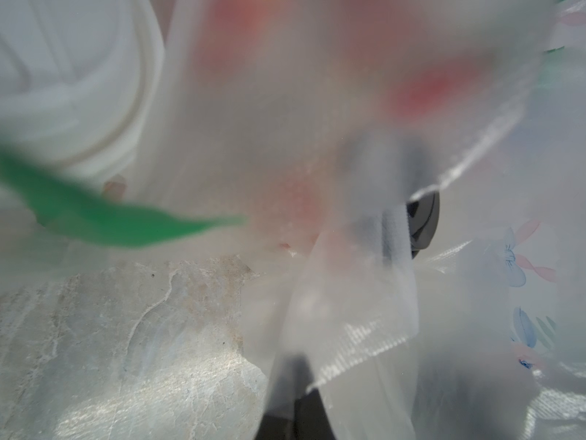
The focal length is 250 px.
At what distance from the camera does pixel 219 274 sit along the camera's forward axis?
0.256 meters

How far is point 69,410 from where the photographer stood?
0.186m

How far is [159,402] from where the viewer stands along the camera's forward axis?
0.218 m

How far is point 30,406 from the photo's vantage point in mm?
175

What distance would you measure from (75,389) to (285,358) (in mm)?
197

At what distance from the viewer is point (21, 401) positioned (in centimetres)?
17.3

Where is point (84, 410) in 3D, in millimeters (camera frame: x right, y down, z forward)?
(-161, 138, 190)

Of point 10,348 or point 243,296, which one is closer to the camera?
point 10,348

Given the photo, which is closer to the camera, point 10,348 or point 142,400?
point 10,348

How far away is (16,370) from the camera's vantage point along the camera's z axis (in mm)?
173

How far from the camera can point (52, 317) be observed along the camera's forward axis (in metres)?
0.185

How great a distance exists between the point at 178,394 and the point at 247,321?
8.4 cm

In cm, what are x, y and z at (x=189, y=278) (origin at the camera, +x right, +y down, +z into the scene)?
(-10.1, 5.4, 24.0)

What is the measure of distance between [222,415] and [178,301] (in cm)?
11.9

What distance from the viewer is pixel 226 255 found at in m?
0.260

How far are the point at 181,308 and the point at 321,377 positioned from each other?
18.0 cm
